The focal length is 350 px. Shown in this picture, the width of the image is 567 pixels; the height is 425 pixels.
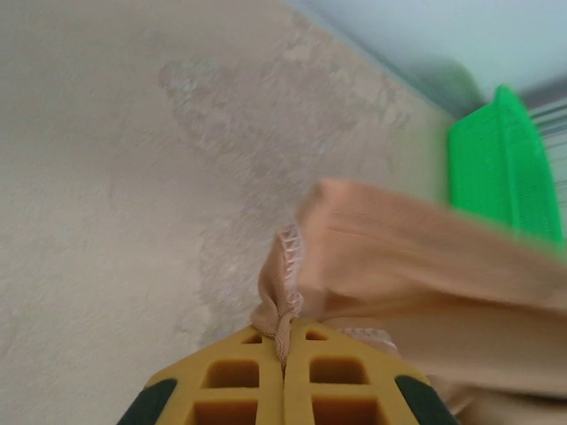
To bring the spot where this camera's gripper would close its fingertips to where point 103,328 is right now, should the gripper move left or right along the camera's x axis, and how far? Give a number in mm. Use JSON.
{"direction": "left", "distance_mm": 104}

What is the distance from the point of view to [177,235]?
0.241m

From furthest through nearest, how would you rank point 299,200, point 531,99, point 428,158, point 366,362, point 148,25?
point 531,99 → point 428,158 → point 299,200 → point 148,25 → point 366,362

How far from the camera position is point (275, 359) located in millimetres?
70

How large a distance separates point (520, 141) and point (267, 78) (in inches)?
22.60

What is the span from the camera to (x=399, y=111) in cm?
49.8

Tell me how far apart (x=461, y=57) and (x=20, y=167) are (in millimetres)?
678

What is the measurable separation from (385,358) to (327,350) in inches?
0.47

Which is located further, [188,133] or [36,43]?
[188,133]

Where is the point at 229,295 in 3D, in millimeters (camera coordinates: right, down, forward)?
(-38, 64, 259)

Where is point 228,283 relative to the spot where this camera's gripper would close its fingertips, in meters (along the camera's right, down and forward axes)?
(-0.040, 0.021, 0.167)

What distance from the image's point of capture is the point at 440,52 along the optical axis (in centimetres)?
59.7

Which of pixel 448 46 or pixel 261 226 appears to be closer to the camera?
pixel 261 226

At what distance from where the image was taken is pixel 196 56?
0.279m

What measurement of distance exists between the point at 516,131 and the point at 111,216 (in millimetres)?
706

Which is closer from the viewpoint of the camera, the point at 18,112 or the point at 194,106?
the point at 18,112

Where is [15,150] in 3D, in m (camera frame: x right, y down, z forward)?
(-0.145, -0.032, 0.187)

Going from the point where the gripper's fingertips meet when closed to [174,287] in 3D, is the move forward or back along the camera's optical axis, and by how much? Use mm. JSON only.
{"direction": "forward", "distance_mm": 138}

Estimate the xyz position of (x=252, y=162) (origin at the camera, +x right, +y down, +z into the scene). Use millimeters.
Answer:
(-23, -41, 299)

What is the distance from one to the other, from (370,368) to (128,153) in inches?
8.34

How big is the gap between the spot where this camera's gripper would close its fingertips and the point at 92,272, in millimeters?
154

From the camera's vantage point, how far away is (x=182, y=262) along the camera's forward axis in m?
0.239

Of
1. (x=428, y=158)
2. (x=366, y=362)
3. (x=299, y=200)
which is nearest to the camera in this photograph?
(x=366, y=362)

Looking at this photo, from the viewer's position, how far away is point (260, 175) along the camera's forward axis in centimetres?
30.1

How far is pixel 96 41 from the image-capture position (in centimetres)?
22.7

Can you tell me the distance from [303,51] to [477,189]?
33.2 centimetres

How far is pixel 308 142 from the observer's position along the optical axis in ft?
1.154
